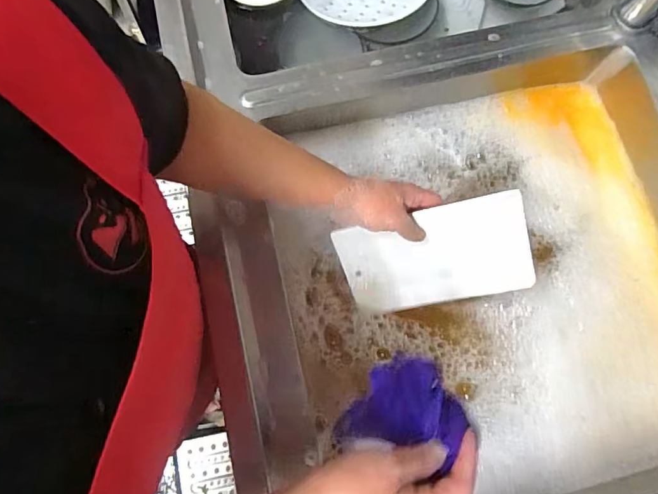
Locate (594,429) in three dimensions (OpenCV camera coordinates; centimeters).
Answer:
(31.6, 21.7, 59.0)

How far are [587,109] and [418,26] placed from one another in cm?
26.7

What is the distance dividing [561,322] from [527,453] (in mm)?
167

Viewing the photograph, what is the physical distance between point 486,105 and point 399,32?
161 millimetres

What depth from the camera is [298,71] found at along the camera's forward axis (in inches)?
23.45

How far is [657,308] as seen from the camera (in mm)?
632

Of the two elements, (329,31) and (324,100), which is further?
(329,31)

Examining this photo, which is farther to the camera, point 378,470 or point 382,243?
point 382,243

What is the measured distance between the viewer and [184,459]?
1.201 m

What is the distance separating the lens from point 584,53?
24.22 inches

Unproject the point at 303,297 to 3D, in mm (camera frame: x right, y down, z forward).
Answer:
(-33, 65, 609)

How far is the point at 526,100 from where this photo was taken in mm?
675

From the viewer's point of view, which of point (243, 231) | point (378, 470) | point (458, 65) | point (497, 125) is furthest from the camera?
point (497, 125)

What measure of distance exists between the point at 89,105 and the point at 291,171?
0.237 metres

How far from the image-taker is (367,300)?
61.8 centimetres

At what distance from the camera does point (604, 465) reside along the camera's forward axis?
0.582m

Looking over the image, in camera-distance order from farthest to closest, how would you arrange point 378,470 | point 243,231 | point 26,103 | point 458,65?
point 458,65 → point 243,231 → point 378,470 → point 26,103

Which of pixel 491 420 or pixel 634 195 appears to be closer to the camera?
pixel 491 420

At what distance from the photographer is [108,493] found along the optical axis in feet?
0.838

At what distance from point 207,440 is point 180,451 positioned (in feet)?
0.230

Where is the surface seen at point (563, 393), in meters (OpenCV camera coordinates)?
(0.287, 0.178, 0.601)

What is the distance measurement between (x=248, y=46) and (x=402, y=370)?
522 millimetres

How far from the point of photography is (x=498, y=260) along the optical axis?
1.869 feet
